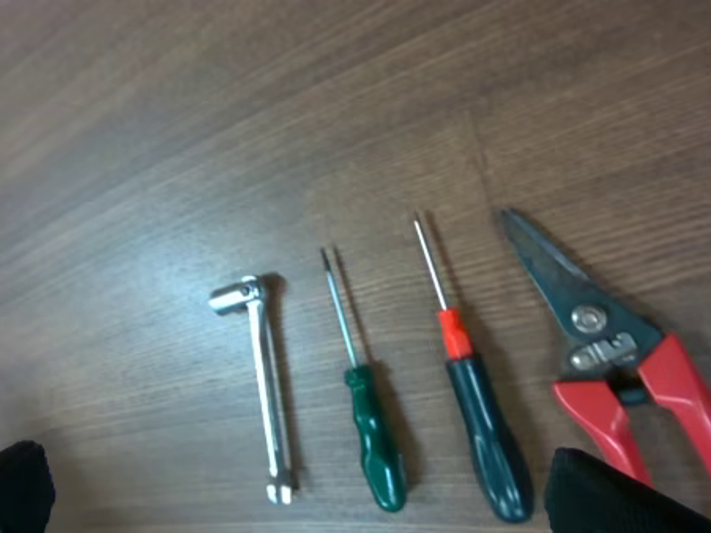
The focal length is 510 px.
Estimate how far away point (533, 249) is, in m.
0.23
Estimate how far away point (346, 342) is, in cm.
27.6
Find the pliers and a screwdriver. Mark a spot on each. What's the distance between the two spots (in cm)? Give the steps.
Pliers: pixel (626, 363), depth ≈ 20.6 cm
Screwdriver: pixel (497, 458), depth ≈ 22.3 cm
Offset in the image plane ≈ 6.4 cm
Depth offset = 22.3 - 20.6 = 1.7 cm
Total distance = sqrt(offset in the image plane^2 + depth offset^2) = sqrt(6.4^2 + 1.7^2) = 6.6 cm
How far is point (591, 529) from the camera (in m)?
0.08
